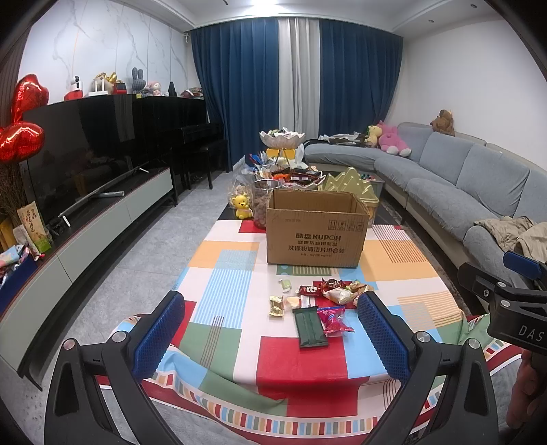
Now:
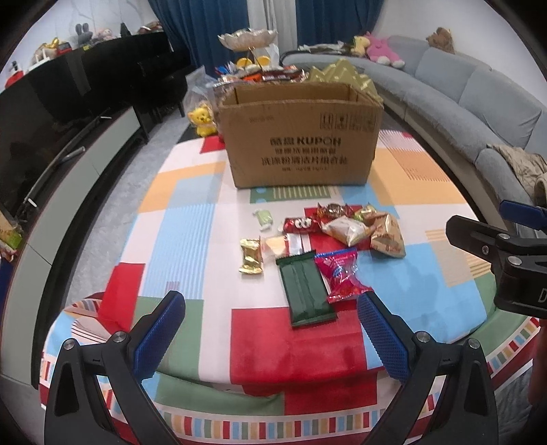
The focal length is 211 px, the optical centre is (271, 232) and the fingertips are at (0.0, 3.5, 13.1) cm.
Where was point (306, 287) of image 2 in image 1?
[311, 326]
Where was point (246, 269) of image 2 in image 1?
[273, 313]
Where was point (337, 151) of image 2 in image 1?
[337, 244]
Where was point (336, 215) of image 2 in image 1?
[334, 286]
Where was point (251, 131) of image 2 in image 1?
[284, 227]
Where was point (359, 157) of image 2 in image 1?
[352, 248]
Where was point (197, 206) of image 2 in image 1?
[238, 270]
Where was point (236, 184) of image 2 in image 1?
[268, 260]
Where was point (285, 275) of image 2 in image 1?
[298, 318]
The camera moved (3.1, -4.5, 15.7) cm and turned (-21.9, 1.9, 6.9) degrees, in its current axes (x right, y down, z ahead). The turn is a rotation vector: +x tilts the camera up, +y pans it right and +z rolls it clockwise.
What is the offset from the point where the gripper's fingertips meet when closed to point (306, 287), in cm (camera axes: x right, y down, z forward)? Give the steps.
Match in image 1: (311, 326)
Lens distortion: too large to triangulate
Estimated depth ≈ 23.7 cm
Right of the camera ≈ 4.1 cm
Down from the camera ≈ 6.4 cm
Offset = (right, down, depth) - fingertips = (4.1, 6.4, 23.7) - (0.0, 3.5, 13.1) = (4.1, 2.9, 10.6) cm
Would the fingertips close on that exact spot? no
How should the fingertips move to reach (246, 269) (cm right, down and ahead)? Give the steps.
Match in image 1: (273, 313)
Lens distortion: too large to triangulate
Estimated depth ≈ 25.9 cm
Right of the camera ≈ -3.1 cm
Down from the camera ≈ 4.7 cm
Offset = (right, down, depth) - fingertips = (-3.1, 4.7, 25.9) - (0.0, 3.5, 13.1) = (-3.1, 1.2, 12.8) cm
Would the fingertips close on that exact spot? no
